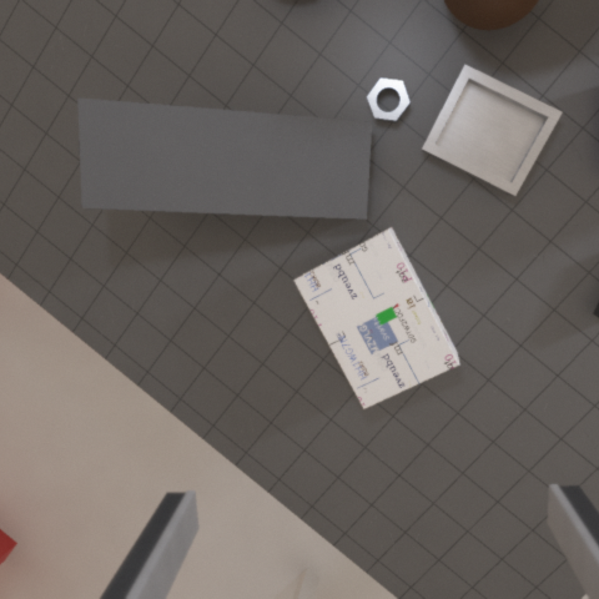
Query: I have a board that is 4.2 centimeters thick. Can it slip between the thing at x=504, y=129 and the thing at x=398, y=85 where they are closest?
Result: no
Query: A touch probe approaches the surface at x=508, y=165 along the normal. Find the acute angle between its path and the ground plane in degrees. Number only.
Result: 89
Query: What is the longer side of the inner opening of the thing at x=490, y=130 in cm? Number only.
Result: 7.3
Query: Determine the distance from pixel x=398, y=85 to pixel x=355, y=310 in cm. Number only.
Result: 19.5
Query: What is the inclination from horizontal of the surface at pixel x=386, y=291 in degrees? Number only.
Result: 0
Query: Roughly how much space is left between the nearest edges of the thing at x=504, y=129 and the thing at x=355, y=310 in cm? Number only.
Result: 7.2
